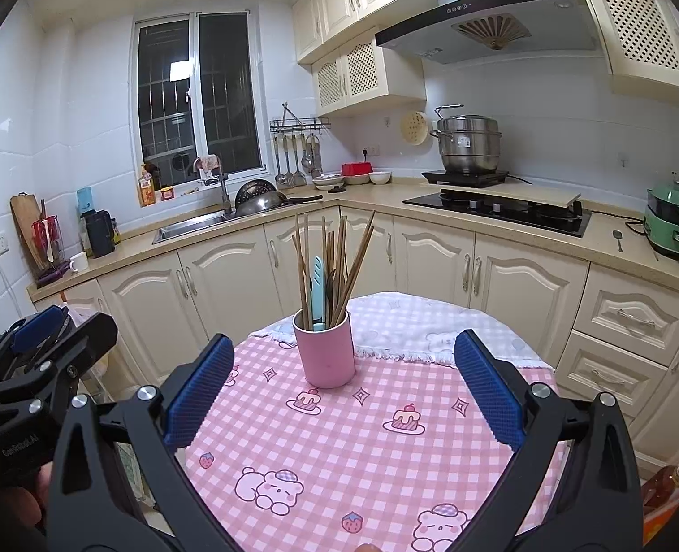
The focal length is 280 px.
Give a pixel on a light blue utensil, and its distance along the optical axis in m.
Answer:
[318,289], 0.412 m

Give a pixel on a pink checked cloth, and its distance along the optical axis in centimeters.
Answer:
[365,450], 29.3 centimeters

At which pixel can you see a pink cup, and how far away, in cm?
(326, 354), 37.3 cm

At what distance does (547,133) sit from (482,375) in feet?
4.46

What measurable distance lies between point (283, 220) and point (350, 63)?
41.55 inches

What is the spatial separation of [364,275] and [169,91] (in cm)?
173.1

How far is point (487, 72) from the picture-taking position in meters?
0.95

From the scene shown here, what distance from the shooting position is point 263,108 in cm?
158.8

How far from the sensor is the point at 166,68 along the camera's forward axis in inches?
45.55

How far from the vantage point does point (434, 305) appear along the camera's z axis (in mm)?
561

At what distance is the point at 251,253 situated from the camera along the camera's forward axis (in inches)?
50.04

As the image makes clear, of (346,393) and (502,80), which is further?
(502,80)

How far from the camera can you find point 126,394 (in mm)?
1049

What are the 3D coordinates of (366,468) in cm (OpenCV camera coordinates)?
(3.0, 22.9, 26.9)

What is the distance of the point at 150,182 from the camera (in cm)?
134.6

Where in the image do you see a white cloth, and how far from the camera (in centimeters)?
[432, 325], 50.4 centimeters

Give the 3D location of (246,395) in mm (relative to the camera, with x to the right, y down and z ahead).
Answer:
(-148, 192, 395)

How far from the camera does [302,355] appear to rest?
1.296 ft

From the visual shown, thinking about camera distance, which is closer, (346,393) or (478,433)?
(478,433)

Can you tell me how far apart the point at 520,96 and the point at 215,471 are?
5.268ft

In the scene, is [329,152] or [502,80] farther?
[329,152]
